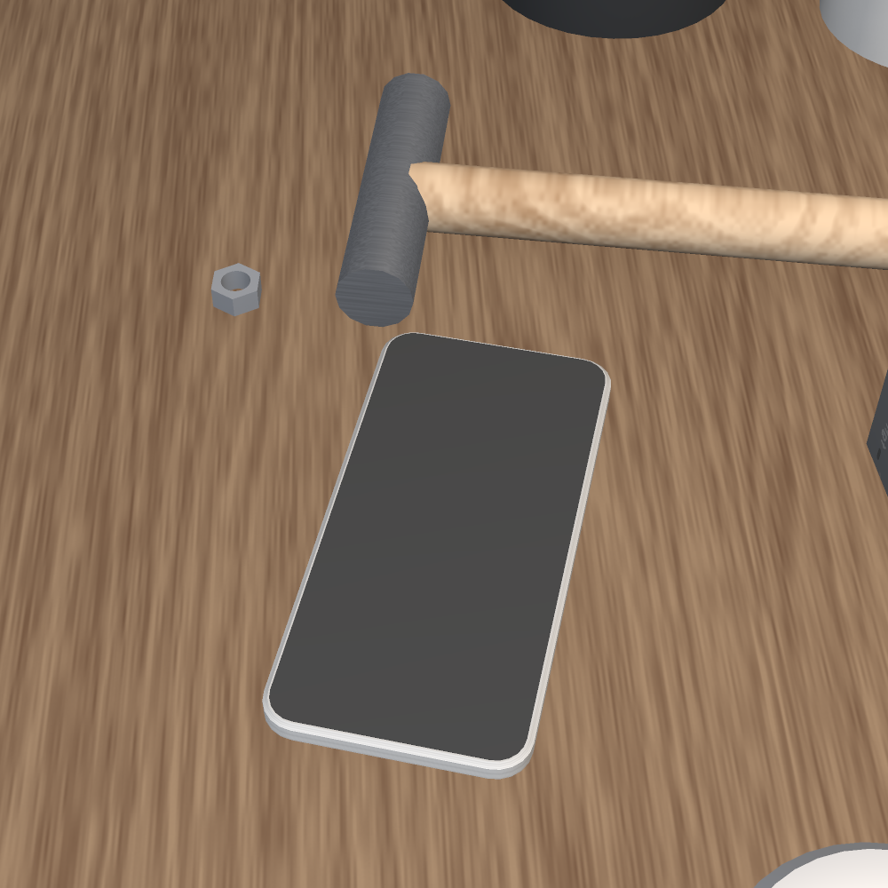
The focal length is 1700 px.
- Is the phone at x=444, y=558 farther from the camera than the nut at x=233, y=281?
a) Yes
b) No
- b
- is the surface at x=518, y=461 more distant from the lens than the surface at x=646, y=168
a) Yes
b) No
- b
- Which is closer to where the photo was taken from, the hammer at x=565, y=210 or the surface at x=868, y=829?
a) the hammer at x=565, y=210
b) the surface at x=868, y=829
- b
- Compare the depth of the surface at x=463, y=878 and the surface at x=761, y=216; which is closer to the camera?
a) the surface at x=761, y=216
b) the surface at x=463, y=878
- b
